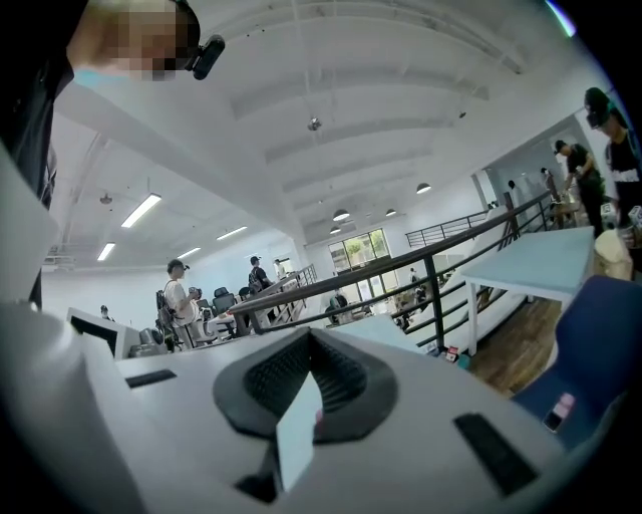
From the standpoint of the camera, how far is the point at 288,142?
257.4 cm

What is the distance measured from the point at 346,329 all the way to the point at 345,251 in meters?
6.218

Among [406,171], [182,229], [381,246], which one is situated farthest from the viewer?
[381,246]

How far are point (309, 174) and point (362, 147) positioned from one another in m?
1.589

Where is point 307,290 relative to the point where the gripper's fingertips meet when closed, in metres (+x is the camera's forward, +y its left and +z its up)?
(0.871, 0.040, -0.174)

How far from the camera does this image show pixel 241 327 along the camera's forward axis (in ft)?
3.523

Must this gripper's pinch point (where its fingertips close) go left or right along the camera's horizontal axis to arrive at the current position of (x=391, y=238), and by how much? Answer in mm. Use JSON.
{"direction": "right", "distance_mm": 3507}

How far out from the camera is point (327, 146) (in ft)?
9.798

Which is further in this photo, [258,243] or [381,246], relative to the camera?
[381,246]

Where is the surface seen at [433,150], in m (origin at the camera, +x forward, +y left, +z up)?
(3.720, -4.055, 3.605)

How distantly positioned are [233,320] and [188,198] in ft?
10.503

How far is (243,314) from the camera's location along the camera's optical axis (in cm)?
101.9

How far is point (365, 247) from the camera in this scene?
22.112 feet

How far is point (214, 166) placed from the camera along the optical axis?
1.066 meters

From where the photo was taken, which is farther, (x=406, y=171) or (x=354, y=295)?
(x=354, y=295)

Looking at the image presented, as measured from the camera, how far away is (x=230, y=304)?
9.127 ft

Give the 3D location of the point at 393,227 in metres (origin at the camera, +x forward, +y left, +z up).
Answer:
(6.396, -3.620, 1.313)

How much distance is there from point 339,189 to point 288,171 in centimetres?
240.0

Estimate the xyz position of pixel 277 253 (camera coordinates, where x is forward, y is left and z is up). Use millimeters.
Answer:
(5179, 1293, 91)

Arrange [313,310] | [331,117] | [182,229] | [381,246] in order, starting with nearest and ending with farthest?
[331,117]
[313,310]
[182,229]
[381,246]

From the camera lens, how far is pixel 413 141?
3226 mm

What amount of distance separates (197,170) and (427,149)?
6.072 meters

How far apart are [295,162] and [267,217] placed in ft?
5.788

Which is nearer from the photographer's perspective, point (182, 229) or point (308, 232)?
point (182, 229)

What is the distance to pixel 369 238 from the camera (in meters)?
6.731

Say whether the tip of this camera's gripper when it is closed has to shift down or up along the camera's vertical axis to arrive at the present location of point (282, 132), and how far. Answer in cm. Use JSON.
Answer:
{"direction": "up", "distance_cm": 231.9}

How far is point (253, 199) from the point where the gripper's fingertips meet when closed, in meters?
2.127
